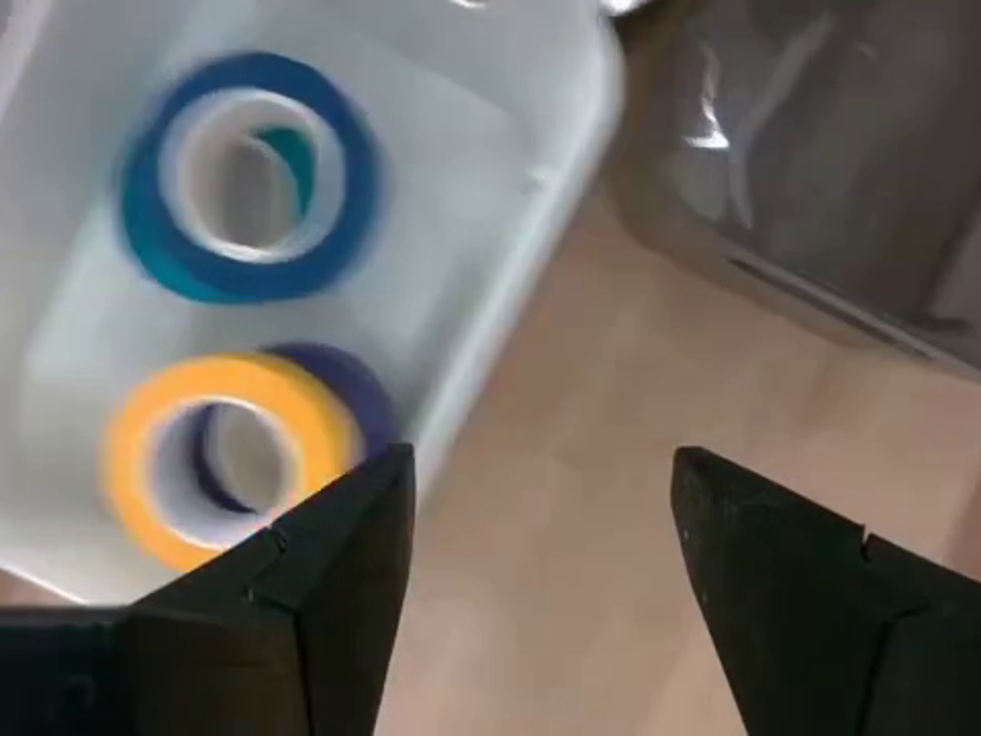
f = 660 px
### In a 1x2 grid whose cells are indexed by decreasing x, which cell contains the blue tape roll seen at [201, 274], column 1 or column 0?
column 1

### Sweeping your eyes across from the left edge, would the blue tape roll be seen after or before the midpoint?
before

